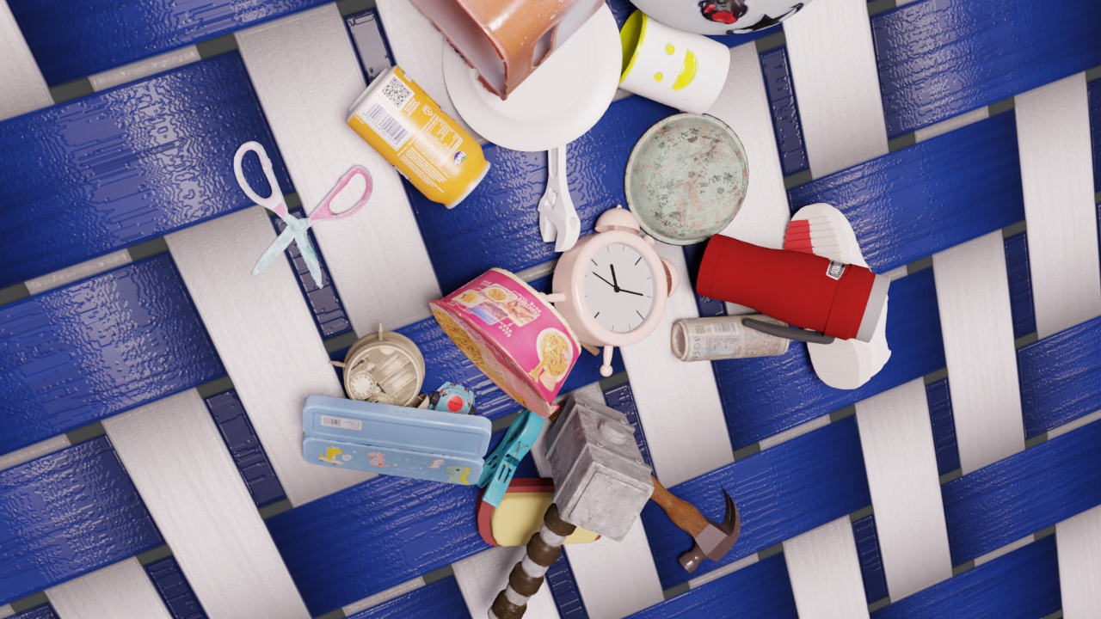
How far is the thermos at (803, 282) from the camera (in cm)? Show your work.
Edge pixels: (701, 261), (881, 312)
Physical size across the view ~ 21.6 cm
Size in the image = sqrt((881 - 701)**2 + (312 - 261)**2) = 187 px
Focal length ~ 790 px
Depth = focal length * physical size / size in the image = 790 * 21.6 / 187 = 91.3 cm
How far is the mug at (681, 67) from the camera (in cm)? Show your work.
Edge pixels: (620, 33), (727, 76)
Physical size across the view ~ 12.5 cm
Size in the image = sqrt((727 - 620)**2 + (76 - 33)**2) = 115 px
Depth = focal length * physical size / size in the image = 790 * 12.5 / 115 = 85.9 cm
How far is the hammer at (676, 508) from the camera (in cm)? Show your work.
Edge pixels: (547, 435), (738, 536)
Physical size across the view ~ 27.9 cm
Size in the image = sqrt((738 - 547)**2 + (536 - 435)**2) = 216 px
Depth = focal length * physical size / size in the image = 790 * 27.9 / 216 = 102.0 cm
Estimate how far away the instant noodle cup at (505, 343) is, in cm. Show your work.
Edge pixels: (431, 300), (548, 418)
Physical size across the view ~ 18.1 cm
Size in the image = sqrt((548 - 431)**2 + (418 - 300)**2) = 166 px
Depth = focal length * physical size / size in the image = 790 * 18.1 / 166 = 86.1 cm
